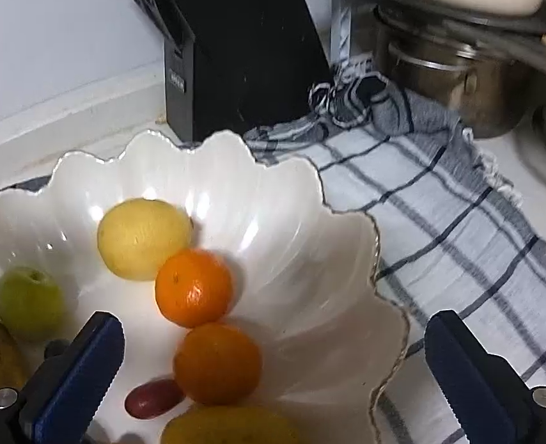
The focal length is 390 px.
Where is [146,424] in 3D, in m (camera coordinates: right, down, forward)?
(-0.071, 0.115, 0.194)

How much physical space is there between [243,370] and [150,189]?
6.10 inches

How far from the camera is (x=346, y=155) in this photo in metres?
0.360

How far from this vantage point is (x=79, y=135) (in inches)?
15.54

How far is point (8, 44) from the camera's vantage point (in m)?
0.305

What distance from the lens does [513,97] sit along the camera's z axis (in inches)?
13.64

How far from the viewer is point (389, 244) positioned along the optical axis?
0.934ft

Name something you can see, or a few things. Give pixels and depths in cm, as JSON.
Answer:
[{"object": "green apple", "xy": [30, 304], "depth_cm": 20.8}, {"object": "brownish banana", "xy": [0, 355], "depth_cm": 18.6}, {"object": "black knife block", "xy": [230, 19], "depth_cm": 29.3}, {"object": "lemon", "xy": [144, 238], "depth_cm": 23.2}, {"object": "checked cloth", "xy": [492, 249], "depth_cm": 25.9}, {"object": "white scalloped bowl", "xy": [332, 211], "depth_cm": 22.7}]

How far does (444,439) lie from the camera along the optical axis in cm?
18.2

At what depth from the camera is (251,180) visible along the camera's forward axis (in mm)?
264

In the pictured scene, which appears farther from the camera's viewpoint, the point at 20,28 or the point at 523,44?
the point at 20,28

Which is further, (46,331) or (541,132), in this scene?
(541,132)

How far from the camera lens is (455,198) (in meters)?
0.307

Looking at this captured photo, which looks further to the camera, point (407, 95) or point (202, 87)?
point (407, 95)

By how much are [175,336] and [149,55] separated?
1.030ft

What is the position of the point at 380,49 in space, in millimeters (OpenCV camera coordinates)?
(116, -184, 385)

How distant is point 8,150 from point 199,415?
363mm

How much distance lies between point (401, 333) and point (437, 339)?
6.0 cm
